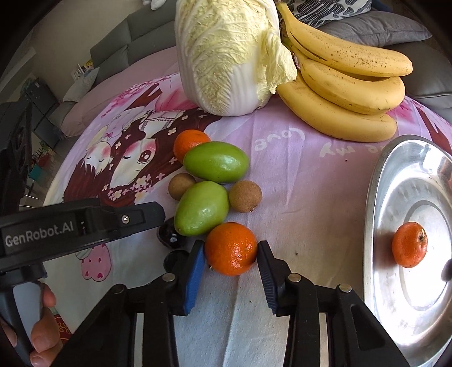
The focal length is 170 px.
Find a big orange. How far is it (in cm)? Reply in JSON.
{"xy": [231, 245], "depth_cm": 10.6}
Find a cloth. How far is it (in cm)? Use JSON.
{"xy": [313, 177], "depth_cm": 14.0}
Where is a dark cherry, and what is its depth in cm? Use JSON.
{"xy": [167, 235], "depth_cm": 13.2}
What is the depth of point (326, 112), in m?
0.139
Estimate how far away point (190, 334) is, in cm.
10.5
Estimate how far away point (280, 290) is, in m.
0.070
